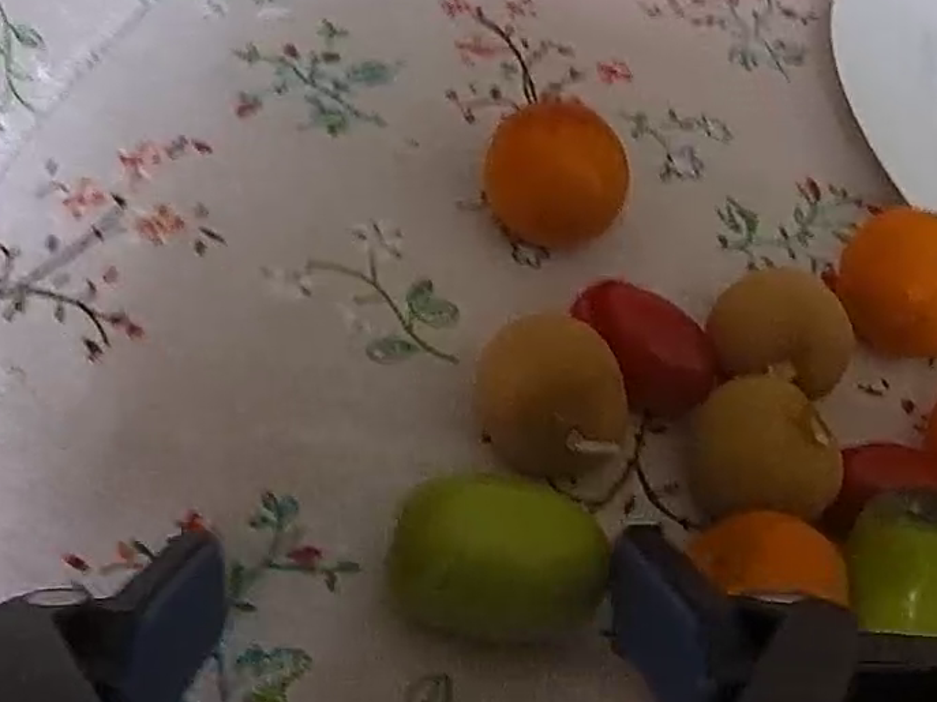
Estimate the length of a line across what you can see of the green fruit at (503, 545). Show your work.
Physical span ≈ 2.6 cm
Edges: (482, 641), (518, 479)
Span in pixels = √((518 - 482)² + (641 - 479)²) = 166 px
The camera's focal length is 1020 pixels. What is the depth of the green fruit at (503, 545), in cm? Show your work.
Distance = focal length · physical span / span in pixels = 1020 · 2.6 / 166 = 16.0 cm
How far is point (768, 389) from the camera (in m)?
0.174
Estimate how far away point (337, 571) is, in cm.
17.1
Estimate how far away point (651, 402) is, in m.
0.189
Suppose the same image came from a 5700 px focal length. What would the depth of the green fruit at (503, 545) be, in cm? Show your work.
Distance = focal length · physical span / span in pixels = 5700 · 2.6 / 166 = 89.3 cm
